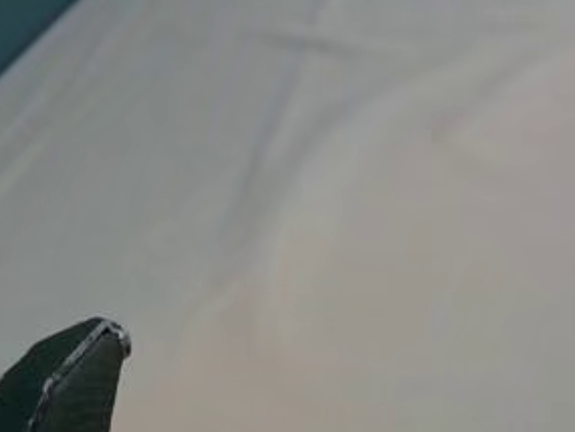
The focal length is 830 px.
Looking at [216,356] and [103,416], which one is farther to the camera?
[216,356]

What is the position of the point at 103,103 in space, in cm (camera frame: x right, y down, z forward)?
(-16.6, -10.0, 75.3)

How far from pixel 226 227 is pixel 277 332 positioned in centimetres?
11.6

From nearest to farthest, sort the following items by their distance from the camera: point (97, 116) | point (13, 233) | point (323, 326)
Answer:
point (323, 326), point (13, 233), point (97, 116)

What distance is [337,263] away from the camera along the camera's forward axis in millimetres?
459

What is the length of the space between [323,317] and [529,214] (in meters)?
0.124

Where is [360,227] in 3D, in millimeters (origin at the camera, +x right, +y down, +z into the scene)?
(42, 7, 480)

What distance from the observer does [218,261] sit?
1.632ft

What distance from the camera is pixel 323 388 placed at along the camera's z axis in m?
0.389

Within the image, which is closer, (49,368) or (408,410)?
(49,368)

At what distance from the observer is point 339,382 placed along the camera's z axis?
38.8 cm

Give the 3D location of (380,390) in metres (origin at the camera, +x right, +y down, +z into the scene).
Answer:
(0.043, 0.081, 0.377)

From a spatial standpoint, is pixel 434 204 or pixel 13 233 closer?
pixel 434 204

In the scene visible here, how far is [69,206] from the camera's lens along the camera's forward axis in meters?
0.621

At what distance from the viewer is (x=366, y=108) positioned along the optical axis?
0.590 metres

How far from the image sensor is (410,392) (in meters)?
0.370

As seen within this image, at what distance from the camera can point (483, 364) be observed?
1.208 feet

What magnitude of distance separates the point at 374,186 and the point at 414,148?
0.137 ft

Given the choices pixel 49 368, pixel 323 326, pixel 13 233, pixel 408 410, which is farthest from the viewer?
pixel 13 233

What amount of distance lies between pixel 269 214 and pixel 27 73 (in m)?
0.437

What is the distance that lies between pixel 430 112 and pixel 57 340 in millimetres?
482

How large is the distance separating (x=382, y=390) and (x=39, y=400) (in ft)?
1.011

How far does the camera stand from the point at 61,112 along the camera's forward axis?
30.18 inches
